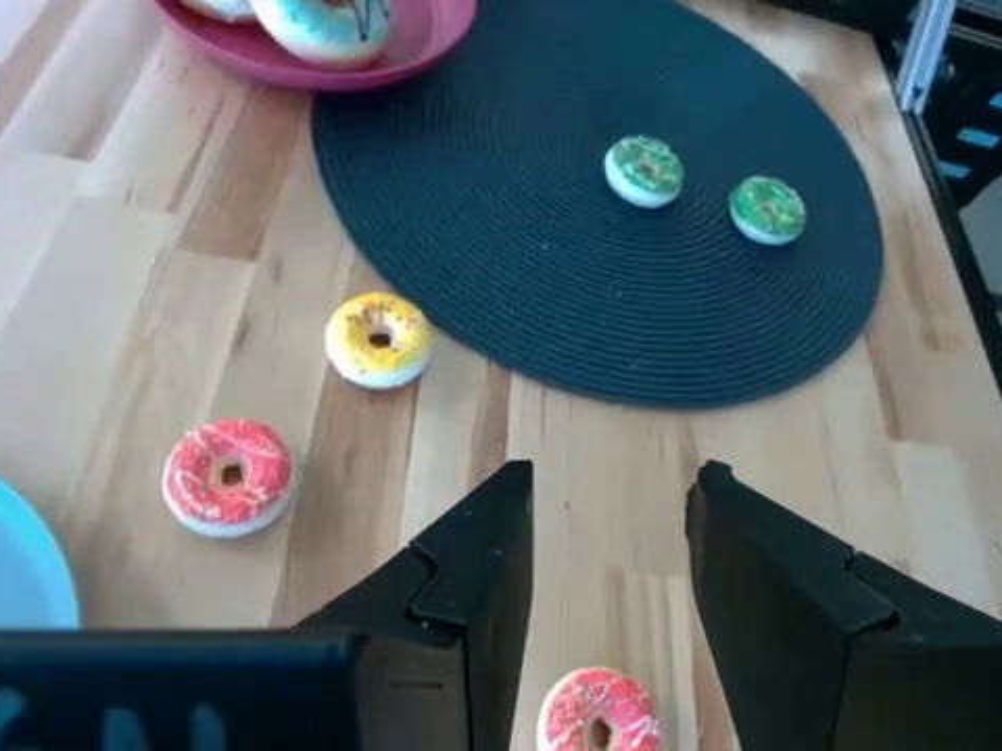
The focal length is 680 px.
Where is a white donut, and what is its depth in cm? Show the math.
Location: (349, 40)
Endpoints: (270, 34), (387, 34)
Apparent size = 387 - 270 = 117 px
Real size: about 6.4 cm
Depth = focal length * real size / apparent size = 680 * 6.4 / 117 = 37.2 cm
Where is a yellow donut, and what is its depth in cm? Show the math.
Location: (376, 334)
Endpoints: (326, 341), (428, 341)
Apparent size = 428 - 326 = 102 px
Real size: about 4.6 cm
Depth = focal length * real size / apparent size = 680 * 4.6 / 102 = 30.7 cm
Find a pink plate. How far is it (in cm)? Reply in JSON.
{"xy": [418, 53], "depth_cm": 43.5}
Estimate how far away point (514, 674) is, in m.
0.087
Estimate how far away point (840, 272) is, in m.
0.441
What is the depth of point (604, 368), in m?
0.356
